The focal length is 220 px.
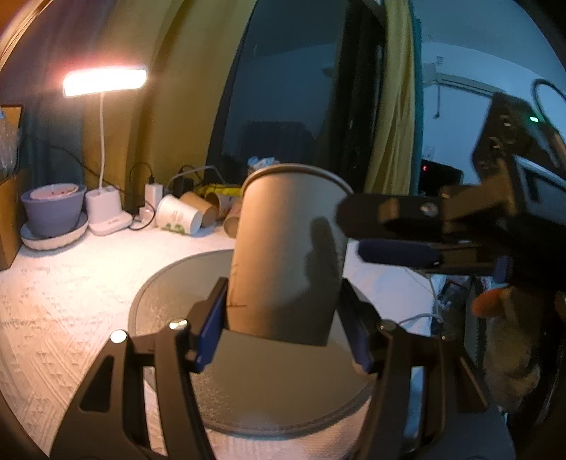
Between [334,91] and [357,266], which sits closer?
[357,266]

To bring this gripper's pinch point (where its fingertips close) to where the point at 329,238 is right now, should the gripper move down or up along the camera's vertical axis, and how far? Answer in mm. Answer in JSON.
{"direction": "up", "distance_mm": 30}

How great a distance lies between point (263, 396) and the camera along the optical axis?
138 millimetres

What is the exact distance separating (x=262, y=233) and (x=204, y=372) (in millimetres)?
144

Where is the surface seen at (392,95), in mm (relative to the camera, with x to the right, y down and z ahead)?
(614, -735, 915)

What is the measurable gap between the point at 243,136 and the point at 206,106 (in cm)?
22.5

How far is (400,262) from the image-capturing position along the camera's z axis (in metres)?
0.131

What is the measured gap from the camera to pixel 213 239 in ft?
1.365

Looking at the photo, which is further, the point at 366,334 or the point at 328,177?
the point at 328,177

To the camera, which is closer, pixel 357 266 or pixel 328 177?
pixel 328 177

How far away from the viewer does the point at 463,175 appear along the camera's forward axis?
1316 millimetres

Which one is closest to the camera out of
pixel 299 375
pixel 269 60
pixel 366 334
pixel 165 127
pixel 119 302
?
pixel 366 334

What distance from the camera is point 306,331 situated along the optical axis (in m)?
0.081

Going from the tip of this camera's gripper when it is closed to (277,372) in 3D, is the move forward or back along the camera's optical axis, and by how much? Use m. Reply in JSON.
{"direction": "forward", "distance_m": 0.034}

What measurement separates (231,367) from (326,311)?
0.130 m

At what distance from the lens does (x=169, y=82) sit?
0.365 meters

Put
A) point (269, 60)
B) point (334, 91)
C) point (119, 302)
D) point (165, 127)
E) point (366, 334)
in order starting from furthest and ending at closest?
point (334, 91)
point (269, 60)
point (165, 127)
point (119, 302)
point (366, 334)

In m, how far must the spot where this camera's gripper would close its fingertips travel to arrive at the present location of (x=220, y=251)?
0.259

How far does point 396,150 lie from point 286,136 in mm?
652

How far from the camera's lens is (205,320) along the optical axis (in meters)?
0.077

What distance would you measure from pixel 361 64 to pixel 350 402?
1435 mm

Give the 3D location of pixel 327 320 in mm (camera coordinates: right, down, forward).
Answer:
(21, 40, 89)

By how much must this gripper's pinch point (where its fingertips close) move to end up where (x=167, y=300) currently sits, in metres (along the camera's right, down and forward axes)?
(-0.135, 0.051, 0.093)

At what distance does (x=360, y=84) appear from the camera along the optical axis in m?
0.992

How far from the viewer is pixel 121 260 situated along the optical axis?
270 mm

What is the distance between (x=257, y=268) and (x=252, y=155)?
2.336 ft

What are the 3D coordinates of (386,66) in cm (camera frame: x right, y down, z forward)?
(59.6, -92.3, 86.4)
